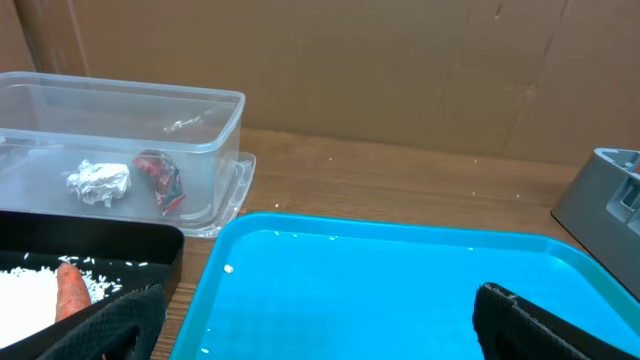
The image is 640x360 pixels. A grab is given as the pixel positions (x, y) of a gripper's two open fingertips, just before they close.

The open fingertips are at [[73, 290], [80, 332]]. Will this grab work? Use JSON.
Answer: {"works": false, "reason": "finger_hits_object"}

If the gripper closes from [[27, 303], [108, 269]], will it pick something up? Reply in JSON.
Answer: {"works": true}

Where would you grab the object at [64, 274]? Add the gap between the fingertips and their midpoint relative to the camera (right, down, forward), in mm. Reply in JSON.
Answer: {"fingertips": [[42, 305], [105, 283]], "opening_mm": 41, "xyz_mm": [-199, 92, 261]}

